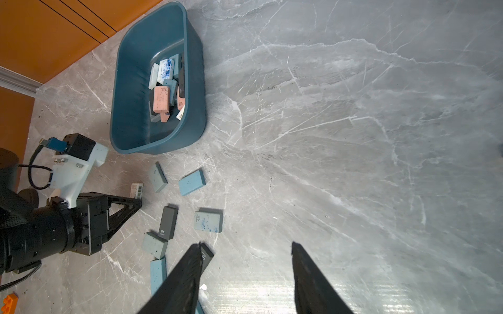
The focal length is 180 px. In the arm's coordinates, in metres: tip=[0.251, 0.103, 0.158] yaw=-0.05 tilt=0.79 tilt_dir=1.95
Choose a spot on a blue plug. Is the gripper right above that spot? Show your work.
Blue plug: at (55, 143)
Where the gripper would land: (290, 222)
Gap right in the image ≈ -0.280 m
Gap up in the image ≈ 0.091 m
Image right, in the arm's axes = (cos(yaw), sin(yaw)) = (cos(-0.05), sin(-0.05)) = (0.999, -0.050)
Image up, in the arm's axes = (-sin(yaw), cos(yaw)) = (0.050, 0.999)
Move = gap right × image right + gap up × image up = -0.280 × (0.999, -0.050) + 0.091 × (0.050, 0.999) = (-0.275, 0.105) m
Target = tip + move = (0.251, 0.103) + (-0.275, 0.105) = (-0.024, 0.208) m
Distance to move = √((-0.275)² + 0.105²) = 0.294 m
Lined up (within 0.02 m)? 0.294 ≥ 0.02, so no
